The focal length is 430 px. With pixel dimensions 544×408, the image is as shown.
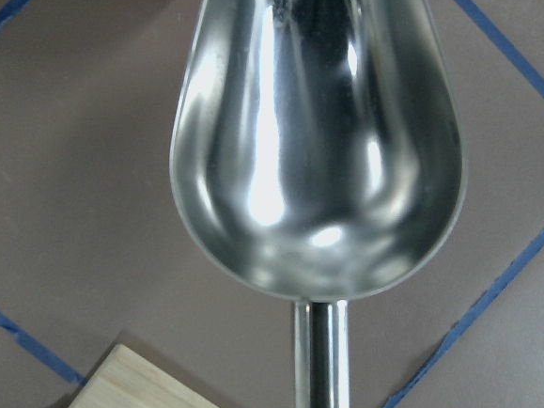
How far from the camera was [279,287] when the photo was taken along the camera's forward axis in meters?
0.14

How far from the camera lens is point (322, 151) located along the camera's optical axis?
147mm

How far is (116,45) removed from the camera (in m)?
0.30

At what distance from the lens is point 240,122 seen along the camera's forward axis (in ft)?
0.50

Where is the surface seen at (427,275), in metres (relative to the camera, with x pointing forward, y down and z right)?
(0.335, 0.056, 0.121)

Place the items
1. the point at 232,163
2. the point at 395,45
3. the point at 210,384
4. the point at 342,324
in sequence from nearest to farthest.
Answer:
the point at 342,324 → the point at 232,163 → the point at 395,45 → the point at 210,384

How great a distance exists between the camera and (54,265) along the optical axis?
311 millimetres

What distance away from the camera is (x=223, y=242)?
14.6 centimetres

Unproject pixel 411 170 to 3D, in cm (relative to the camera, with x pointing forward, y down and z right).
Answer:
(15.5, -1.2, 5.0)

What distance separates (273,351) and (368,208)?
0.714 ft

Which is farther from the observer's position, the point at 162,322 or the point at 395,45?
the point at 162,322

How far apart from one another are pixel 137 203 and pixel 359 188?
0.21 metres

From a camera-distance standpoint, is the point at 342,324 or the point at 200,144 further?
the point at 200,144

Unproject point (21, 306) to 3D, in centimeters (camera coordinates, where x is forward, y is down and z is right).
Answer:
(31.1, 7.3, -17.8)

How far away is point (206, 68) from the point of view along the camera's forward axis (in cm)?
16.4

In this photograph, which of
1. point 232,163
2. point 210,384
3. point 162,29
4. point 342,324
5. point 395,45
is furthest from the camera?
point 210,384

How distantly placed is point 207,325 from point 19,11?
253 mm

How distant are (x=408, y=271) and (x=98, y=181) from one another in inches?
9.23

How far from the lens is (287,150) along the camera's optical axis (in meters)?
0.15

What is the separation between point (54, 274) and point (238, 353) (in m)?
0.14

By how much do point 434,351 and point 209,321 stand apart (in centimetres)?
17.9

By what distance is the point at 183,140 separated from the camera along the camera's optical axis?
16.1cm
